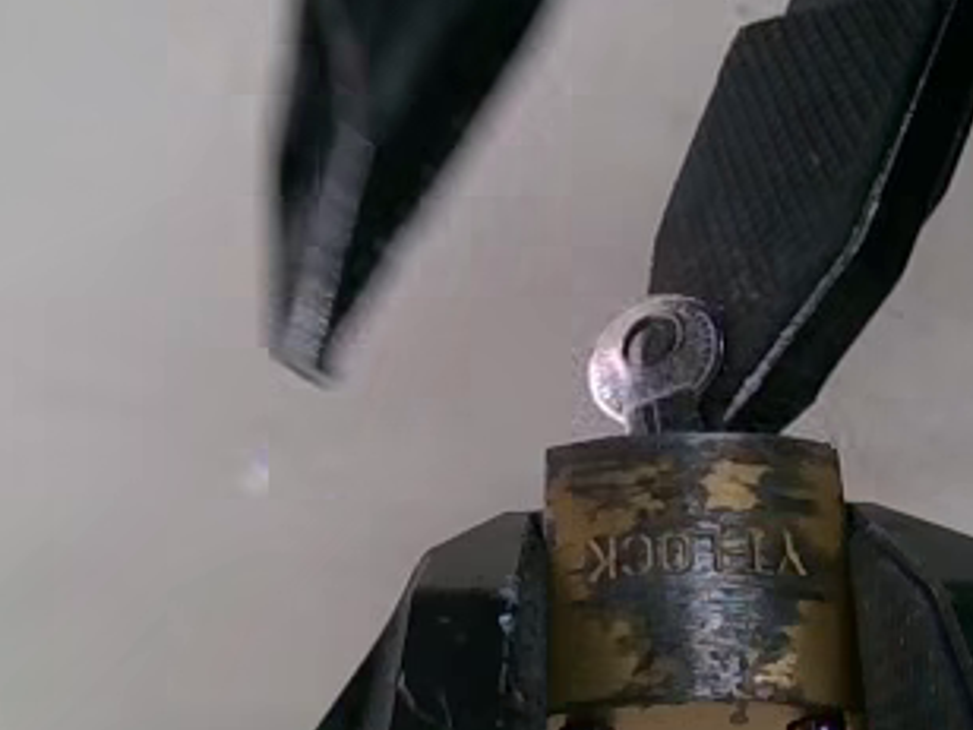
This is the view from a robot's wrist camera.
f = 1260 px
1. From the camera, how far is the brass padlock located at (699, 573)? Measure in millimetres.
~92 millimetres
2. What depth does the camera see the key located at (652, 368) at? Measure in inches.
~4.3 inches
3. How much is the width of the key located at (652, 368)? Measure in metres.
~0.013 metres
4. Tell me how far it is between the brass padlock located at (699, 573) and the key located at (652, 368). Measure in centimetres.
~2.3 centimetres
